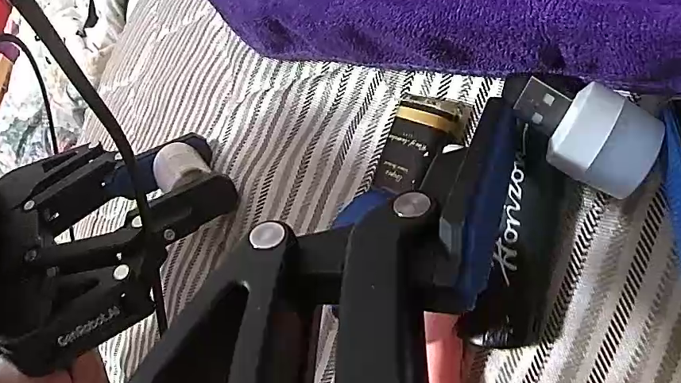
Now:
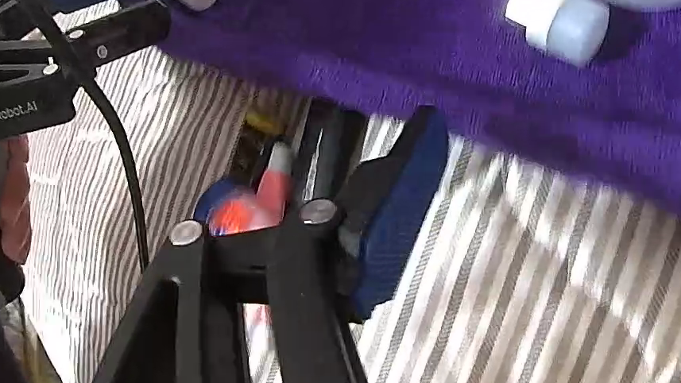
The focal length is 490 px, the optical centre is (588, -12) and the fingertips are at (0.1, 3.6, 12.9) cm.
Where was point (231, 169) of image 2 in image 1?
[375, 183]
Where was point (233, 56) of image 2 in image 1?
[375, 29]
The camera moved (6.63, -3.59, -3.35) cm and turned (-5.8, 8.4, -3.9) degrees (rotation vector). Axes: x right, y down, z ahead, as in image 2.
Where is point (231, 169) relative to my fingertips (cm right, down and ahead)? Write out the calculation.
Match in image 1: (375, 183)
Lens distortion: too large to triangulate
Estimated depth ≈ 16.0 cm
Right of the camera ≈ -15.5 cm
Down from the camera ≈ 7.9 cm
Offset = (right, down, depth) − fingertips = (-15.5, 7.9, 16.0) − (0.1, 3.6, 12.9) = (-15.6, 4.3, 3.1) cm
Is that point where the fingertips would close? no
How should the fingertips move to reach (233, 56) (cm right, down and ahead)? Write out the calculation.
Match in image 1: (375, 29)
Lens distortion: too large to triangulate
Estimated depth ≈ 15.7 cm
Right of the camera ≈ -14.2 cm
Down from the camera ≈ 2.7 cm
Offset = (right, down, depth) − fingertips = (-14.2, 2.7, 15.7) − (0.1, 3.6, 12.9) = (-14.3, -0.9, 2.8) cm
Is that point where the fingertips would close? no
